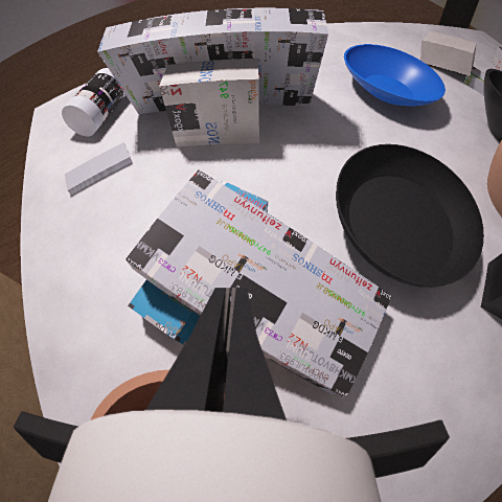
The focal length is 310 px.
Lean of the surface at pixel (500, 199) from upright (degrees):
19°
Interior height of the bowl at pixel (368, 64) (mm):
29 millimetres
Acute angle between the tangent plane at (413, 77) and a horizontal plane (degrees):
41°
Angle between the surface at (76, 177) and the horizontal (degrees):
1°
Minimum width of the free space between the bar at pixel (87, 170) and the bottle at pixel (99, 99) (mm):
37 millimetres
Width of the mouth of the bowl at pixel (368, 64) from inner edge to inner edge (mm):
116 millimetres
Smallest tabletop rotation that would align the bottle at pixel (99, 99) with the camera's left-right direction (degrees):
74°
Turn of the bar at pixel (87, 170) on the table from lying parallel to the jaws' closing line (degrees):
29°
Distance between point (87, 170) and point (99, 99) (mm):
79 millimetres
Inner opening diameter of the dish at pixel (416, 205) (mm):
118 millimetres
